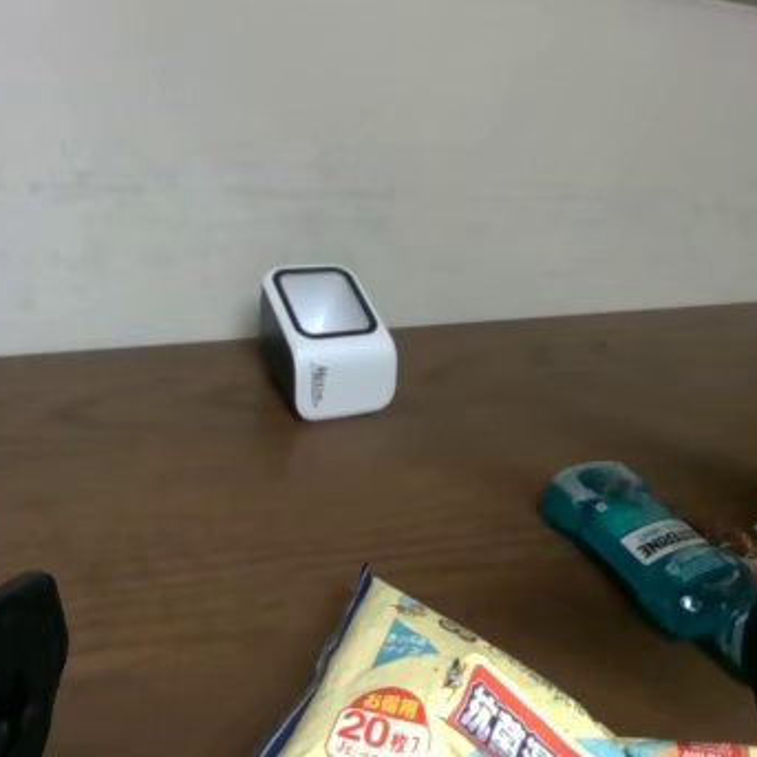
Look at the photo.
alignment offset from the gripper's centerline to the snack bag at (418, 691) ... Right: 0.8 centimeters, down: 17.9 centimeters.
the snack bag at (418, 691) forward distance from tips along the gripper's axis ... 13.3 centimeters.
